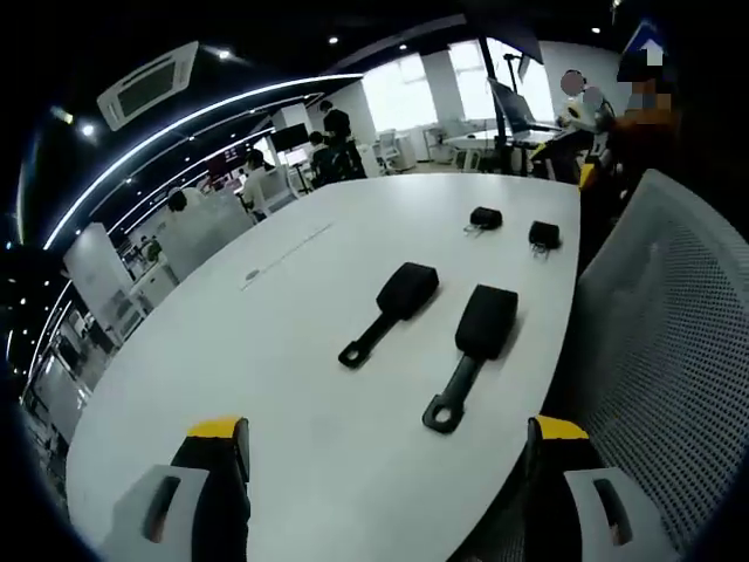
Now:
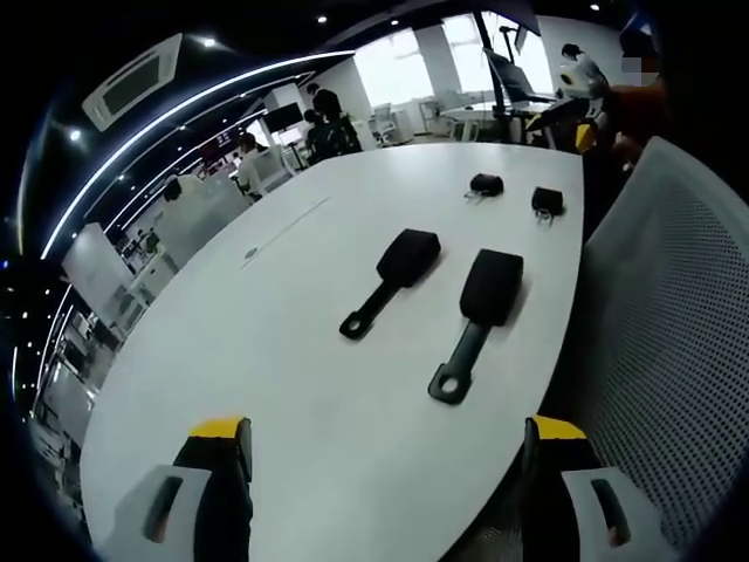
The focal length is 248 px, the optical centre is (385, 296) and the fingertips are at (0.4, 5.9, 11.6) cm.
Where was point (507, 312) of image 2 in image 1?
[500, 345]
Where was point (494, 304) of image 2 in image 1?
[488, 338]
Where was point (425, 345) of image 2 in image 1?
[420, 377]
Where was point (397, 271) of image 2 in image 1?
[396, 303]
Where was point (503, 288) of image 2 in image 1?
[498, 323]
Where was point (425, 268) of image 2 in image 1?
[423, 302]
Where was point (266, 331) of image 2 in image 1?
[264, 354]
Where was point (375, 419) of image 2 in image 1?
[369, 445]
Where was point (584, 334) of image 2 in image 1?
[575, 372]
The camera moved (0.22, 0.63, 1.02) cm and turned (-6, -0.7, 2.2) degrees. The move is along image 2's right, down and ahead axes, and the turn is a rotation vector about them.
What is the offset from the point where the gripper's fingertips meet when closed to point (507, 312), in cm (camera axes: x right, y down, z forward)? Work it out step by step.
In image 1: (500, 345)
Lens distortion: small
Without the rotation = (500, 345) rotated by (6, 0.7, -2.2) degrees = (503, 314)
Parallax in x = 503 - 507 = -4 px, too small to triangulate
Depth ≈ 20.3 cm
Right of the camera ≈ 10.9 cm
Down from the camera ≈ 1.4 cm
From the fingertips = (right, down, depth) - fingertips = (10.9, 1.4, 20.3) - (0.4, 5.9, 11.6) = (10.5, -4.5, 8.7) cm
Would closing now pinch that exact spot? no
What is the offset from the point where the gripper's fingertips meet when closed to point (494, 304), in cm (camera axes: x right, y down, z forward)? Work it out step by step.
In image 1: (488, 338)
Lens distortion: small
Without the rotation = (488, 338) rotated by (6, 0.7, -2.2) degrees = (491, 308)
Parallax in y = 308 - 304 = 4 px, too small to triangulate
Depth ≈ 20.2 cm
Right of the camera ≈ 9.5 cm
Down from the camera ≈ 0.7 cm
From the fingertips = (right, down, depth) - fingertips = (9.5, 0.7, 20.2) - (0.4, 5.9, 11.6) = (9.1, -5.2, 8.6) cm
Would closing now pinch that exact spot? no
